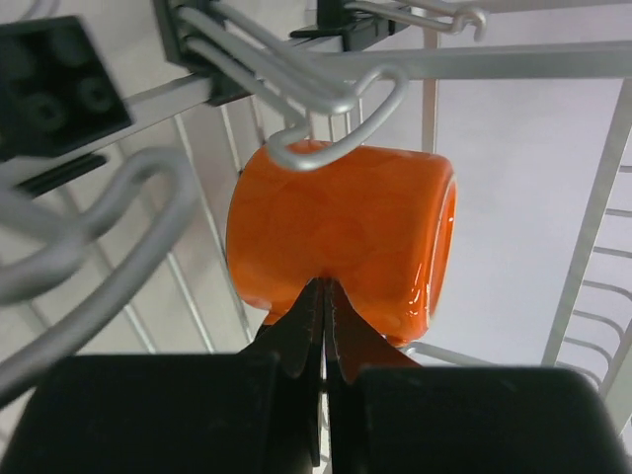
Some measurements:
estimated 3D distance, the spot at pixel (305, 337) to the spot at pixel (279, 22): 21.4 cm.
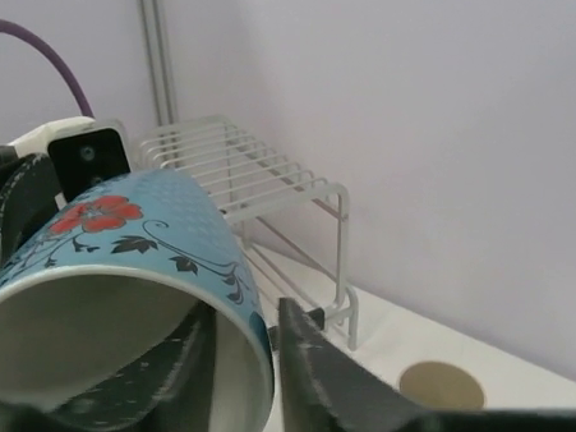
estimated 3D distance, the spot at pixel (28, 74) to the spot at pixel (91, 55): 10.5 cm.
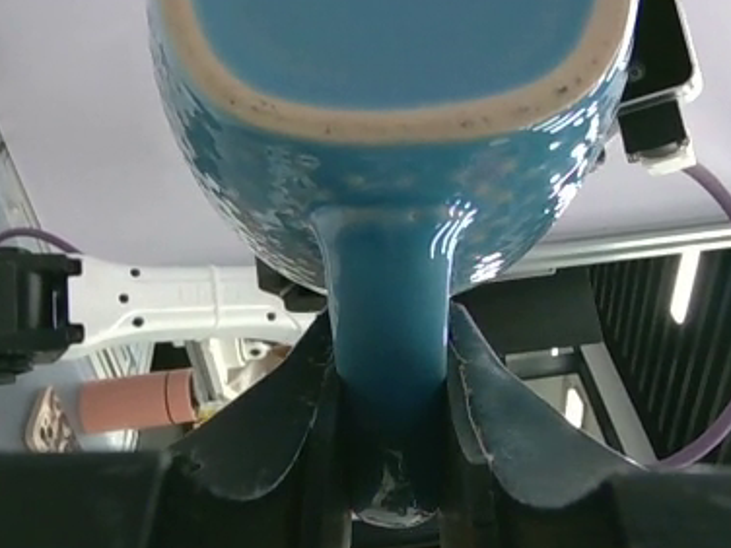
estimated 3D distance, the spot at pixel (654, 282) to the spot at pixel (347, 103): 445.7 cm.
